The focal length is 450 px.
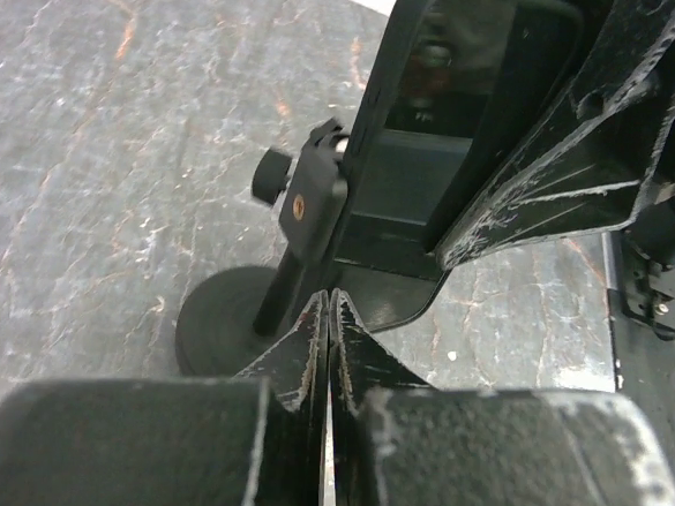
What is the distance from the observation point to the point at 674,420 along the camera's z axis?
38.1 centimetres

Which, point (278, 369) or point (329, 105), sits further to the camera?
point (329, 105)

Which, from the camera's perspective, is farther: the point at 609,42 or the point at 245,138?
the point at 245,138

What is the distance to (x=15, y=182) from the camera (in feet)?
1.113

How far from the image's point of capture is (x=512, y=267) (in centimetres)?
42.9

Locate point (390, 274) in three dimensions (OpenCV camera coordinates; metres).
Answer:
(0.022, 0.009, 0.185)

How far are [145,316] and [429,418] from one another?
314mm

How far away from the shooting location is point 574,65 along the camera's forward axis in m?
0.146

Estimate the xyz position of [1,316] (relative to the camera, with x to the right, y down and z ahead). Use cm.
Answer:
(-21.6, 4.1, 28.7)

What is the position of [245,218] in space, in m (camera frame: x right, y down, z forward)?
(-0.077, -0.029, 0.378)

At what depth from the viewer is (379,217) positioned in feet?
0.524

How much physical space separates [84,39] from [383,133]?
0.442m

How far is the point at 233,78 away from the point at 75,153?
17.8 centimetres

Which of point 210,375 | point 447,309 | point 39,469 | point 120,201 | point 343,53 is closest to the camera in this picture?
point 39,469

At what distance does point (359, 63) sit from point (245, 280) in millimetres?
339

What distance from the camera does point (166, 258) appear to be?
0.339 meters

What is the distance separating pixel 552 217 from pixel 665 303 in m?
0.349

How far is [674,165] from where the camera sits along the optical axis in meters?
0.172

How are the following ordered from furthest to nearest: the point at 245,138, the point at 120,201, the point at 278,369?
the point at 245,138 > the point at 120,201 > the point at 278,369

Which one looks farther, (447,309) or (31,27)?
(31,27)

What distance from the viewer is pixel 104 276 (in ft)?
1.048

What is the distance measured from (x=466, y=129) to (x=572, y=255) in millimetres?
375

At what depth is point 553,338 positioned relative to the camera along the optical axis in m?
0.397
